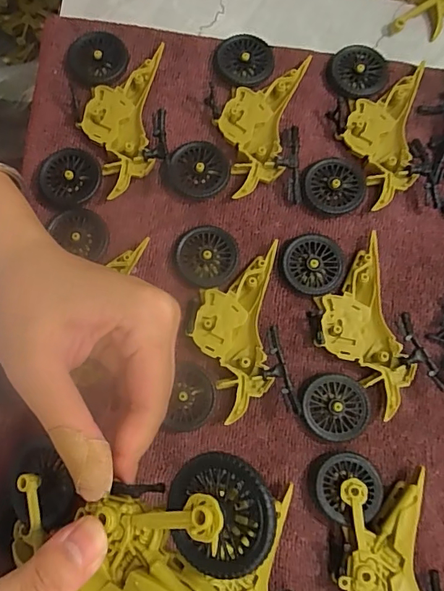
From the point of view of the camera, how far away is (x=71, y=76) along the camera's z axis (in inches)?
11.37

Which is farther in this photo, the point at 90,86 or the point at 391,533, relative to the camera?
the point at 90,86

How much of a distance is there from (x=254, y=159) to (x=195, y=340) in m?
0.117

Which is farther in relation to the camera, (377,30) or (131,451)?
(377,30)

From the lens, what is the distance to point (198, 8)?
0.319m

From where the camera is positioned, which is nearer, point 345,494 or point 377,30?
point 345,494

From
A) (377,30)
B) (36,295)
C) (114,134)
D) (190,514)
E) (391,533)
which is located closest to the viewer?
(190,514)

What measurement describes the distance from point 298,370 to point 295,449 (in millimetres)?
44

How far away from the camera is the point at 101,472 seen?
168 millimetres

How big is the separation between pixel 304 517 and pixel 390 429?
0.227 feet

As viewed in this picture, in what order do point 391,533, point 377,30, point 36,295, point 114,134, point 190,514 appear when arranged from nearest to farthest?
point 190,514
point 36,295
point 391,533
point 114,134
point 377,30

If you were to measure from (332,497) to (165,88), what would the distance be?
0.266 m

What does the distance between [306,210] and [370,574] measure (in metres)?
0.202

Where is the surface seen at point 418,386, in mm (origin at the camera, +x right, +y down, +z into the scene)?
(110, 53, 285)

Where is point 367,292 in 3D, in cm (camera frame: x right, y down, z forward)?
(8.3, -0.2, 29.0)

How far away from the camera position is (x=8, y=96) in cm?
39.3

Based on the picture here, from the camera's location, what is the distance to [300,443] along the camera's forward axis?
0.901ft

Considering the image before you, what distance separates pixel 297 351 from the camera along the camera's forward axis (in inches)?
11.17

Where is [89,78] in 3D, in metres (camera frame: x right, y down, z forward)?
(-0.085, -0.138, 0.287)

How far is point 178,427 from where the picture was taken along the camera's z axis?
10.12 inches

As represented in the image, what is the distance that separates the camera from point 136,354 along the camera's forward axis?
177 millimetres

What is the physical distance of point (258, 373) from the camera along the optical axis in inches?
10.54

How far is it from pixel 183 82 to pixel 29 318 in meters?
0.206
